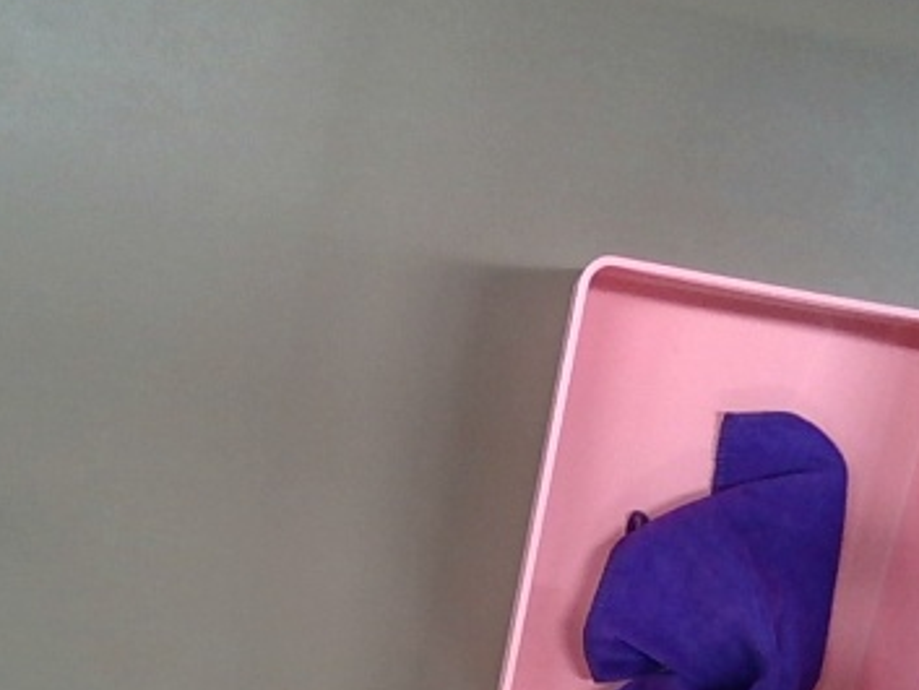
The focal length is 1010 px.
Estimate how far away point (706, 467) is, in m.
0.604
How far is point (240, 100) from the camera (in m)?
0.558
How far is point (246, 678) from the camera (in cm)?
63.9
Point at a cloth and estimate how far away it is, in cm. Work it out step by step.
Location: (717, 592)
Opposite edges: (601, 576), (829, 617)
Span in the image = √((829 − 601)² + (617 − 576)²) = 232 px
Actual span ≈ 13.9 cm
Distance from the camera = focal length × actual span / span in the image = 1010 × 13.9 / 232 = 60.5 cm
